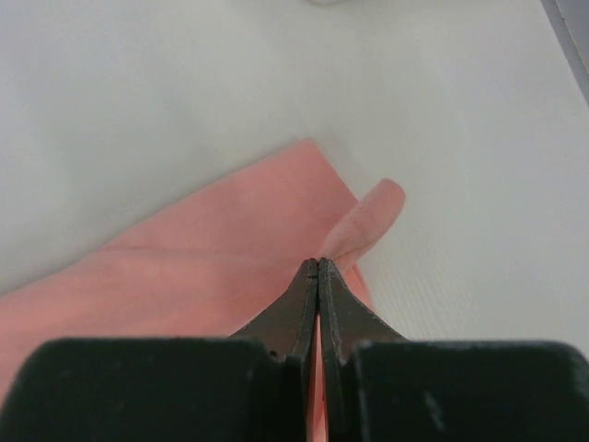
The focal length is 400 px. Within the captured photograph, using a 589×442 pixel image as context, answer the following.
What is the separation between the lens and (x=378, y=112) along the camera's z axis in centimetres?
22.9

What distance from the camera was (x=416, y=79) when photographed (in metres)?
0.234

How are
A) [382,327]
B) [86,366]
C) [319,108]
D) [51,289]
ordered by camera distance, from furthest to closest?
1. [319,108]
2. [51,289]
3. [382,327]
4. [86,366]

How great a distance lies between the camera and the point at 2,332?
18.9 centimetres

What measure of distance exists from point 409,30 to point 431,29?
1.5 cm

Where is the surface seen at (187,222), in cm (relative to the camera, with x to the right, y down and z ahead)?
(-5.4, 0.1, 20.7)

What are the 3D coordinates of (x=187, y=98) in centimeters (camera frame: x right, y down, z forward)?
(-5.6, -6.4, 21.4)

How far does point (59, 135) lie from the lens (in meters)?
0.204

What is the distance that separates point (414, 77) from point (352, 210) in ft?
0.323

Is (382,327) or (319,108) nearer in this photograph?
(382,327)

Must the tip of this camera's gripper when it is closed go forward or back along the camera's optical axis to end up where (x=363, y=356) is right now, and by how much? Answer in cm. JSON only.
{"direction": "back", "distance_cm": 11.6}

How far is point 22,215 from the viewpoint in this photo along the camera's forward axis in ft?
0.650

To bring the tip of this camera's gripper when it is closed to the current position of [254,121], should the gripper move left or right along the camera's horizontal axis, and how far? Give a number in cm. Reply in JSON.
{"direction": "left", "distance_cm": 3.1}

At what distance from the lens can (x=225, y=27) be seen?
22.0 cm

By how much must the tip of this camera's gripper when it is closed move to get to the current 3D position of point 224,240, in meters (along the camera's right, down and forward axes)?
(-0.046, -0.007, 0.061)

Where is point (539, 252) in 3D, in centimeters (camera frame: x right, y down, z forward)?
(15.4, 2.0, 23.7)

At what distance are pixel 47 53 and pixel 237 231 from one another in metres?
0.129

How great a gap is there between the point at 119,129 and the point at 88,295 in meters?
0.083

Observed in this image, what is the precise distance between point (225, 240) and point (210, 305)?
3.4 centimetres

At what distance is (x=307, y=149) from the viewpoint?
0.714 ft

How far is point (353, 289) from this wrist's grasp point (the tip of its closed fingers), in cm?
7.3

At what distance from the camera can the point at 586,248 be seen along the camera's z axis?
24.2cm

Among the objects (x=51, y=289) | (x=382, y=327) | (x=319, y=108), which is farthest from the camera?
(x=319, y=108)

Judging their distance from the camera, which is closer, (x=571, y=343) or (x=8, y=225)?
(x=8, y=225)

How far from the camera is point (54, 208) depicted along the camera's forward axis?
200 mm

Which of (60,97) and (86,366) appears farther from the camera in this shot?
(60,97)
